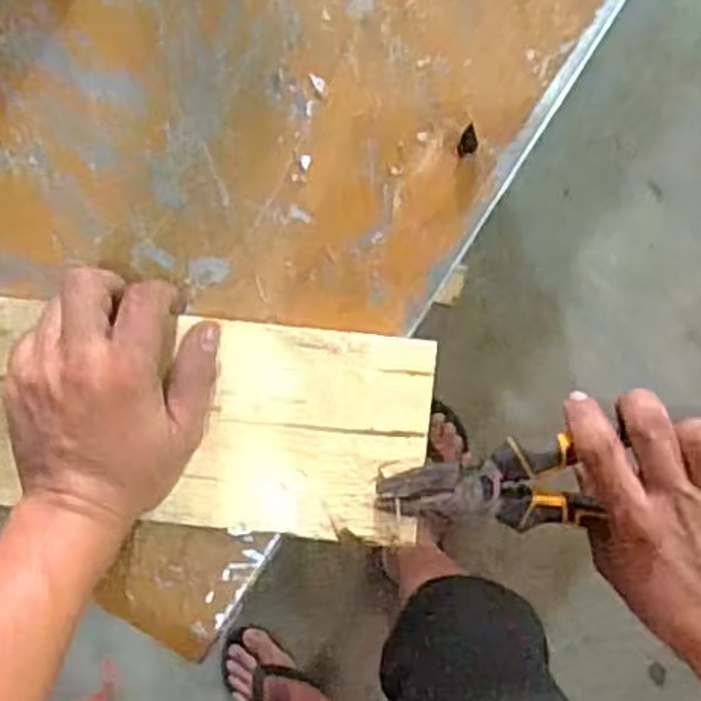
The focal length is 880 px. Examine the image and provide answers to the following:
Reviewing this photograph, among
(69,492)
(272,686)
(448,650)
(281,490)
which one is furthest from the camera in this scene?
(272,686)

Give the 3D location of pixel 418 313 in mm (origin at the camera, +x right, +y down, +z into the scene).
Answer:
(39, -21, 511)

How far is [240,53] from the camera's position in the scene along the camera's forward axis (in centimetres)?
51.0

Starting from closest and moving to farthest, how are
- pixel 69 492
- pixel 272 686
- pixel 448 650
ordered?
pixel 69 492 → pixel 448 650 → pixel 272 686

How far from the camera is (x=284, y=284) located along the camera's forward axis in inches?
20.10

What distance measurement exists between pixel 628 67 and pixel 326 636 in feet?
3.049

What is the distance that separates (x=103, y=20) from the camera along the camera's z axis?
511mm

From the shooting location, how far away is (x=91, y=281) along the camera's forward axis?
45.4 centimetres

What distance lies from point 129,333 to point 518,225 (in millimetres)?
927

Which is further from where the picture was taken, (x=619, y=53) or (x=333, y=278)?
(x=619, y=53)

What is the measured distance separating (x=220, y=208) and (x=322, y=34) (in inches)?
4.37

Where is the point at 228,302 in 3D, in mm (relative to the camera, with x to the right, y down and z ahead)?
(-70, -27, 511)

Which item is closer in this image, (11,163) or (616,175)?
(11,163)

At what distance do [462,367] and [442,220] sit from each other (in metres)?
0.815

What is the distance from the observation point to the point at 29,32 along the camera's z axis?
0.513 meters

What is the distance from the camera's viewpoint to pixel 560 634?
142.4 cm

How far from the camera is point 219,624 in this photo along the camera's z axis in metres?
0.519

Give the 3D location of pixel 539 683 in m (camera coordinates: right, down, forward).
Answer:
(0.159, 0.280, 0.710)

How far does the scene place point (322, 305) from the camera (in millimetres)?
509

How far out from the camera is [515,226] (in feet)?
4.244

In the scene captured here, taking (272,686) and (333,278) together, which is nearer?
(333,278)

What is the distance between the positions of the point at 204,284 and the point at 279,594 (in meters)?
0.869

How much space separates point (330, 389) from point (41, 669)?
20.8 cm
